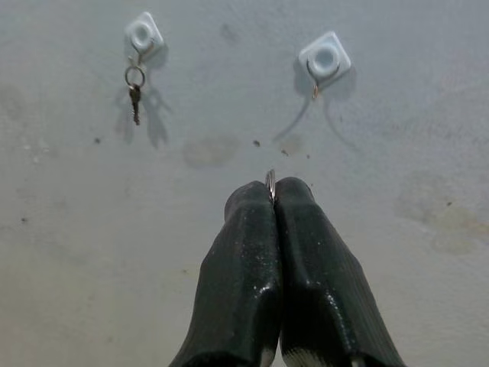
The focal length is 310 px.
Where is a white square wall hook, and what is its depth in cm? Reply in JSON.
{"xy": [141, 32], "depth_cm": 36.9}
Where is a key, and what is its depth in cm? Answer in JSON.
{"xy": [134, 89], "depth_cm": 39.1}
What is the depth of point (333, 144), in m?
0.339
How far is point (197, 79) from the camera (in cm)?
37.3
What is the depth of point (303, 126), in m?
0.345
